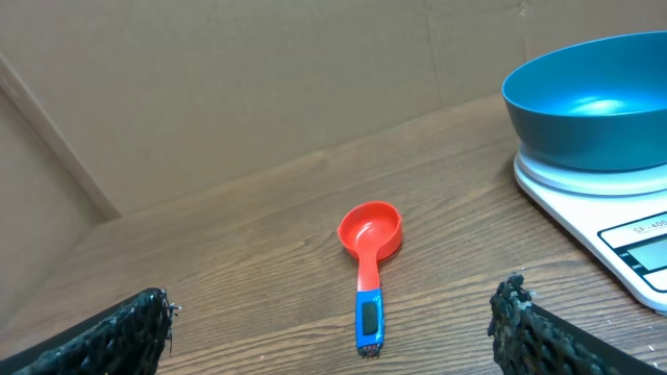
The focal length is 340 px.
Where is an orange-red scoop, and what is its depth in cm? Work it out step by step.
Pixel: (369, 229)
Opposite edges: (350, 253), (401, 235)
Size in the image = sqrt((401 - 350)^2 + (253 - 235)^2) = 54 px
True size ≈ 5.2 cm
Depth = focal length * true size / size in the image = 340 * 5.2 / 54 = 32.7 cm
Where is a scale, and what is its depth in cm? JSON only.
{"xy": [608, 204], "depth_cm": 26.8}
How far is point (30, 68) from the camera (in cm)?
53.5
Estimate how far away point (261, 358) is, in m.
0.288
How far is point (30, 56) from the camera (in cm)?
52.8
